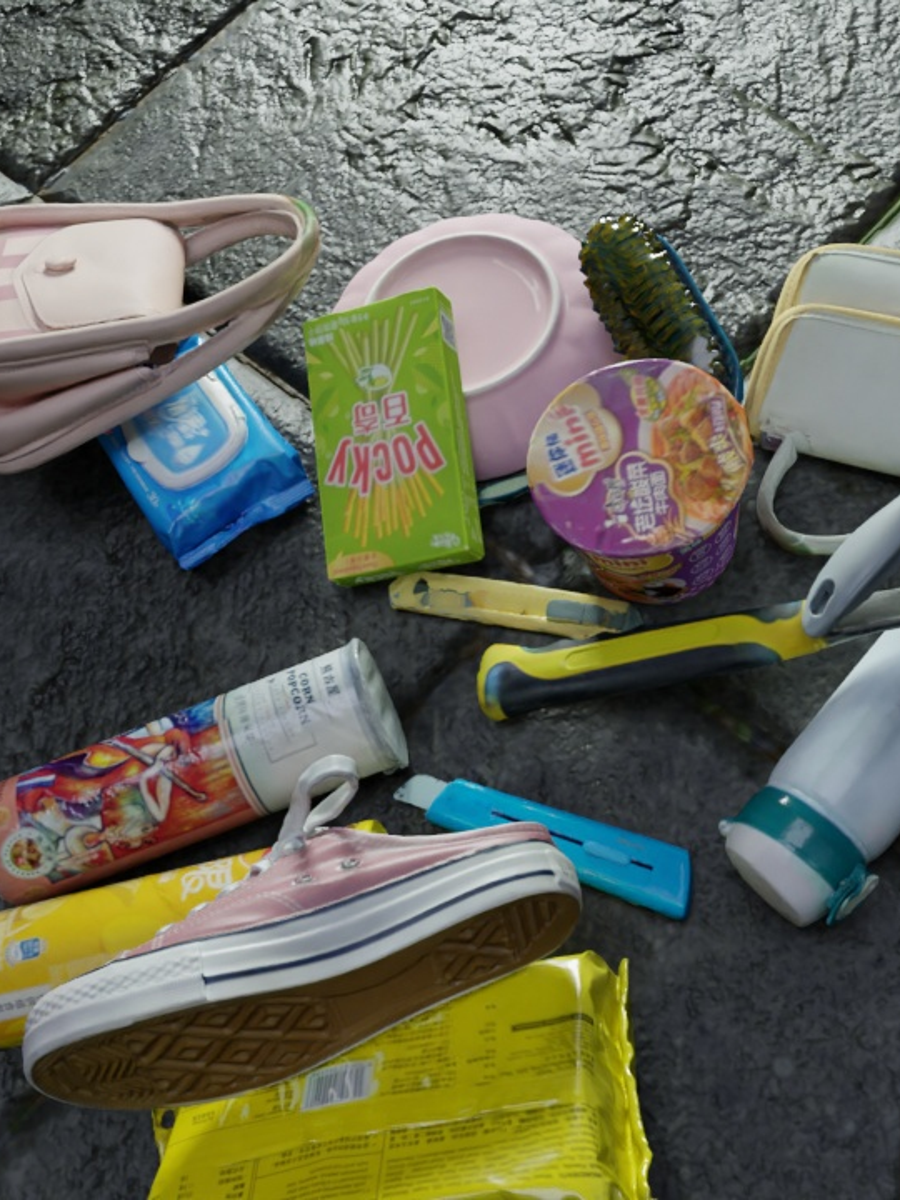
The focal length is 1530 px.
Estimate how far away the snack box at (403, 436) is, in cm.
85.7
